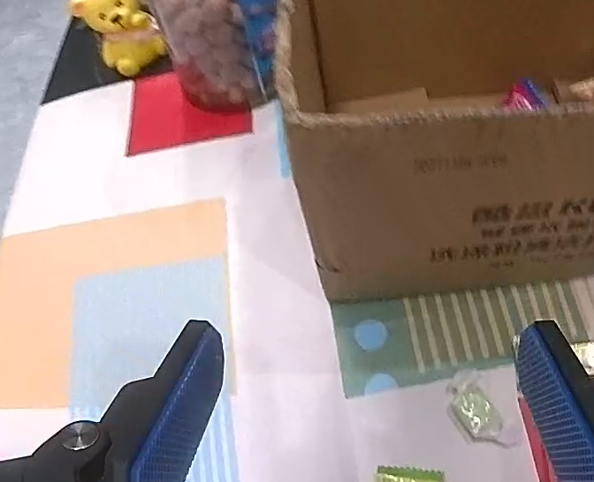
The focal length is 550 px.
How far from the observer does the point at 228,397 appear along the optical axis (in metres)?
0.281

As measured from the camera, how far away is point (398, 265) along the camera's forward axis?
0.252 metres

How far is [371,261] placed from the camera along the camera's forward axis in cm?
24.8

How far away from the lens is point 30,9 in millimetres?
1303

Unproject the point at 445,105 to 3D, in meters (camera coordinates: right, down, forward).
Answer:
(0.097, -0.089, 0.342)

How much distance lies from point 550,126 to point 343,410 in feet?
0.573

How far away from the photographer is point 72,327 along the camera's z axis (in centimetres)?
31.6

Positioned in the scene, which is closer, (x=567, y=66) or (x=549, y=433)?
(x=549, y=433)

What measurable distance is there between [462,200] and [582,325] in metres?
0.129

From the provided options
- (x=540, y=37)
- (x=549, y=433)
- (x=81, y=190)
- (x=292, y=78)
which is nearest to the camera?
(x=549, y=433)

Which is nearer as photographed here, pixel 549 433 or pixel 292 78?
pixel 549 433

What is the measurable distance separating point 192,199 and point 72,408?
15.2 cm

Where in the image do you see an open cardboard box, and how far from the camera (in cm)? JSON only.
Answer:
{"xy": [554, 155], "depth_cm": 17.2}

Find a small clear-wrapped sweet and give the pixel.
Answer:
[472, 411]

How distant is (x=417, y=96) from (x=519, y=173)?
0.569ft

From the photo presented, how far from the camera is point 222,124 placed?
0.378 meters

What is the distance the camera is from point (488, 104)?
1.109 feet

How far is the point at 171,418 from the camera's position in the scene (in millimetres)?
91

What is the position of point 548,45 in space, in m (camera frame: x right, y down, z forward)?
(0.157, -0.123, 0.300)
